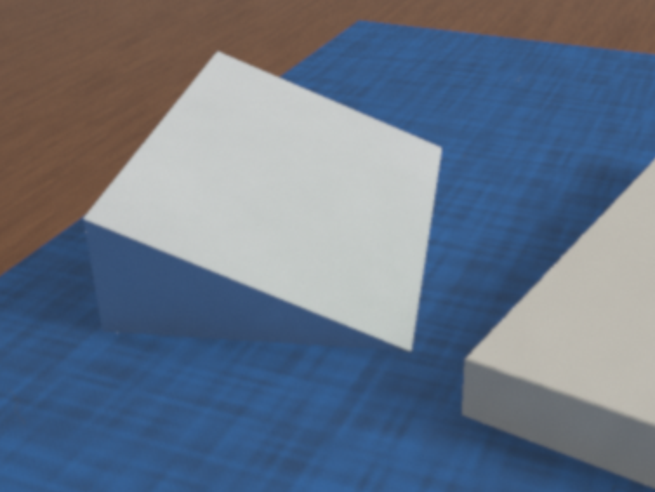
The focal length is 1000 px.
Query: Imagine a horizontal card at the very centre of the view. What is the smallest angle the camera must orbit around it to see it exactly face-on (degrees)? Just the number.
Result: 61
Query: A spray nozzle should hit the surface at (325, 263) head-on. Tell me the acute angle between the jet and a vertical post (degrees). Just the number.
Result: 22
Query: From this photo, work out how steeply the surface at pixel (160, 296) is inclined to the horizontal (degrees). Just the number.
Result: 90
